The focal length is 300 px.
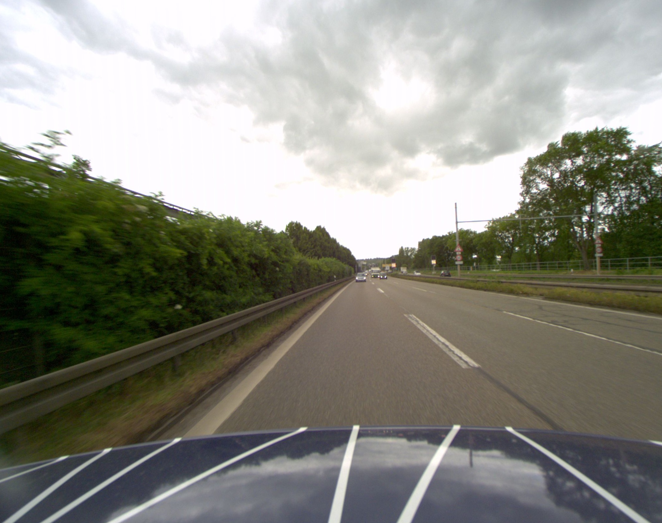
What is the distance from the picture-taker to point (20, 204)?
3.40 meters

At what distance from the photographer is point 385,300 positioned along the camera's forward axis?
613 inches

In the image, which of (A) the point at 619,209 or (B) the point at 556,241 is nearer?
(A) the point at 619,209

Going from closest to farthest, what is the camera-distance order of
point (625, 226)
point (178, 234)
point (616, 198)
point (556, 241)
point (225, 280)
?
point (178, 234) → point (225, 280) → point (625, 226) → point (616, 198) → point (556, 241)

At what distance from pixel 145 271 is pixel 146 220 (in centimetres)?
99

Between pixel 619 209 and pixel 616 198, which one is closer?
pixel 619 209

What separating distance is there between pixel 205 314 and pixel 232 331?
700 mm

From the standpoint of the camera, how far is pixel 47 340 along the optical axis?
345 cm

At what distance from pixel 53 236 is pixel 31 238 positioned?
0.18 m

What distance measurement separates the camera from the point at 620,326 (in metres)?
6.96

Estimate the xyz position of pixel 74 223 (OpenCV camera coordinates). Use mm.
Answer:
(-3173, -451, 4072)

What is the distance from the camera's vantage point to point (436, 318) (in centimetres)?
912

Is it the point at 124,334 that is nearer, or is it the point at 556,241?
the point at 124,334

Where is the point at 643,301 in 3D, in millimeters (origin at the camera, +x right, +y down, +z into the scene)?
(9901, 1265, 8456)

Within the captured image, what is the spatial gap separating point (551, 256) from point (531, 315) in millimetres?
50294

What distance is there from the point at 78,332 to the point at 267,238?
7.85 m

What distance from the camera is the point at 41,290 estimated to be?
334 cm

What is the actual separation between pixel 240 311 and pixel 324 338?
2263 mm

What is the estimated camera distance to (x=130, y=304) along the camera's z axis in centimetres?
455

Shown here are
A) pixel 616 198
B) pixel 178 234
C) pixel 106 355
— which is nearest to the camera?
pixel 106 355

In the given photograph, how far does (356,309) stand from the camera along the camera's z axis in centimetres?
1313

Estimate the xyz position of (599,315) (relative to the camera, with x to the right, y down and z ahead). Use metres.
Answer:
(8.51, 1.70, 8.56)

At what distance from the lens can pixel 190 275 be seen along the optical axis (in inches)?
244
